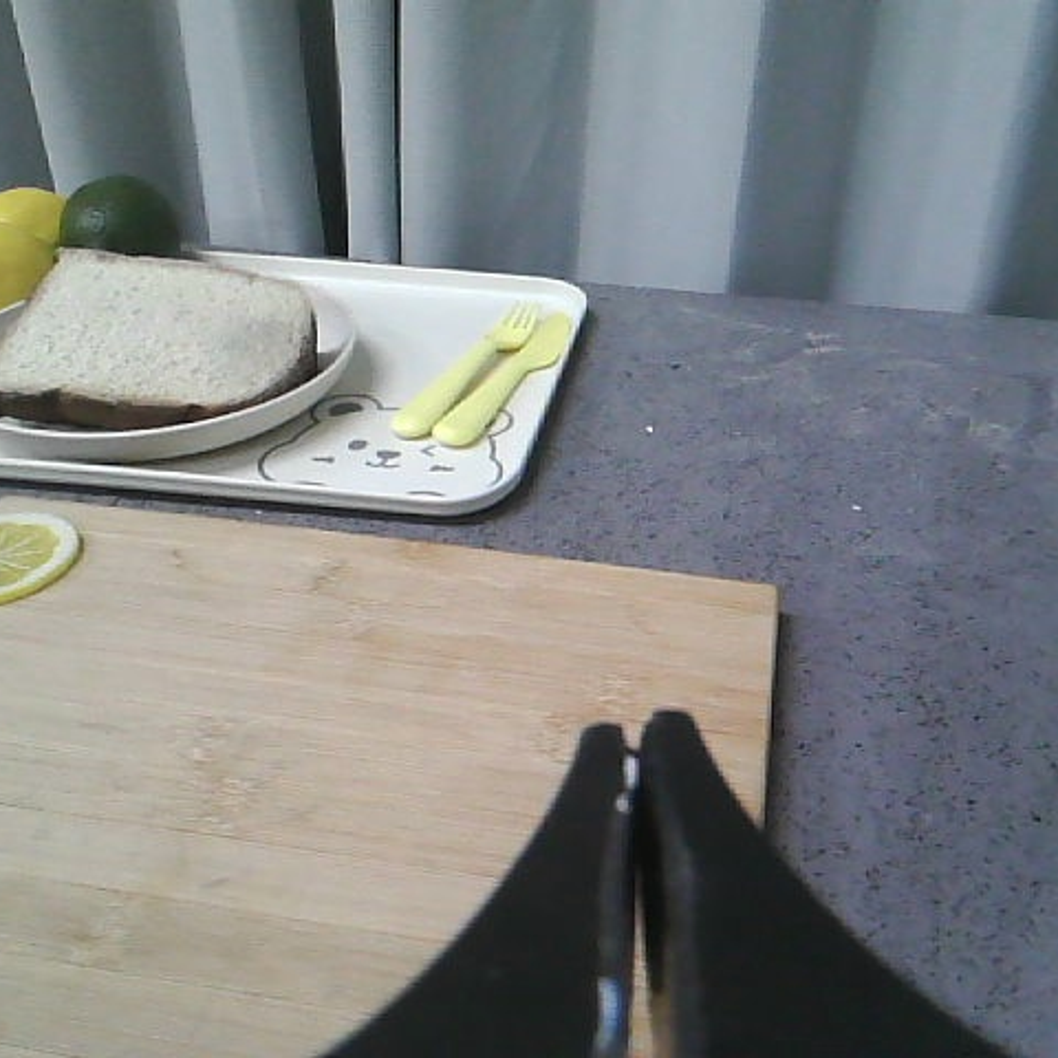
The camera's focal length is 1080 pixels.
For a two-finger grasp, how wide is the top bread slice in cm?

about 14.1 centimeters

Which is the far one, the top bread slice or the cutting board?

the top bread slice

